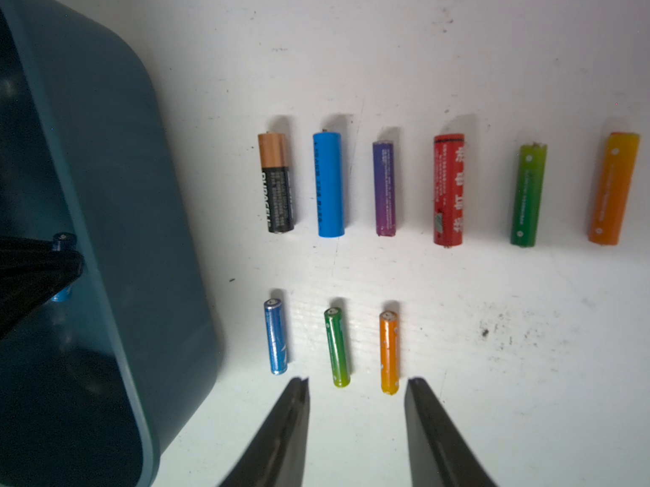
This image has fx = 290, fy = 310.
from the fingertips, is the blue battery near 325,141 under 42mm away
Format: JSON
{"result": false}
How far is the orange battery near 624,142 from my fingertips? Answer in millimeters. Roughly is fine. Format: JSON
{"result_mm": 140}
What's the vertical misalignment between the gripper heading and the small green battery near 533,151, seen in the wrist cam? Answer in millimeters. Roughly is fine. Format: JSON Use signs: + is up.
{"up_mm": 63}
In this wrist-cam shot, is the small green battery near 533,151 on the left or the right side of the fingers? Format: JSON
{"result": "right"}
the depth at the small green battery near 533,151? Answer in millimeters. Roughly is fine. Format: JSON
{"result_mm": 121}
